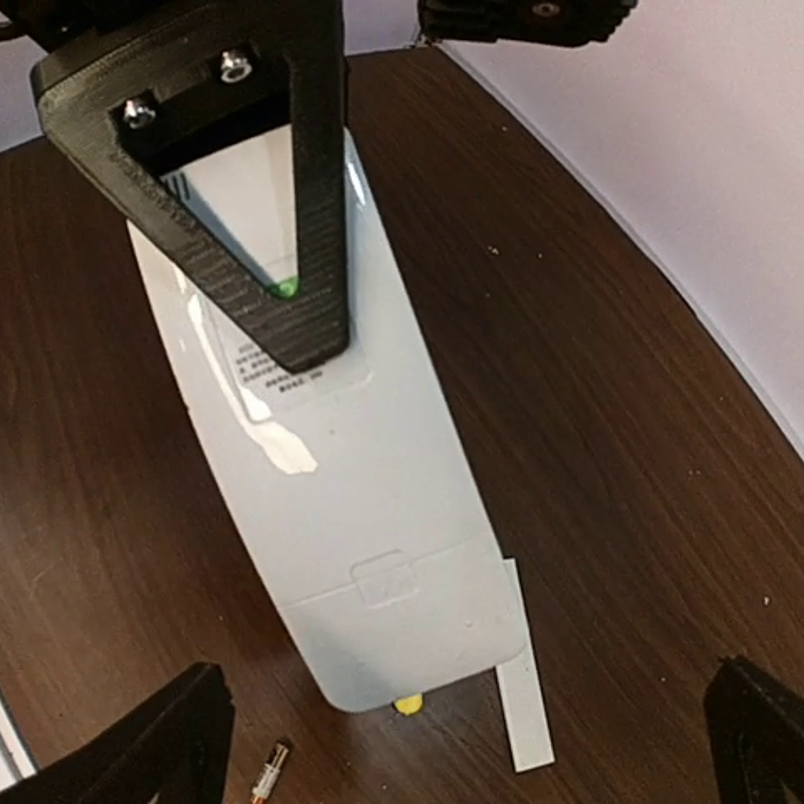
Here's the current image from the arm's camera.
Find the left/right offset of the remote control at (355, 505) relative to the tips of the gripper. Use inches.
left 1.0
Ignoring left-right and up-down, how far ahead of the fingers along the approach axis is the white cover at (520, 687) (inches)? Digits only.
7.1
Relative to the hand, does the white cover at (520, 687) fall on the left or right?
right
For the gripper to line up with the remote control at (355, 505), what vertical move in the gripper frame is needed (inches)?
up 0.7
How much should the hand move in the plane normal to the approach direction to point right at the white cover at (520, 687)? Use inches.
right 1.5 and down 9.2
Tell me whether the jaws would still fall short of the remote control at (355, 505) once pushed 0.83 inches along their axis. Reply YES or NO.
YES
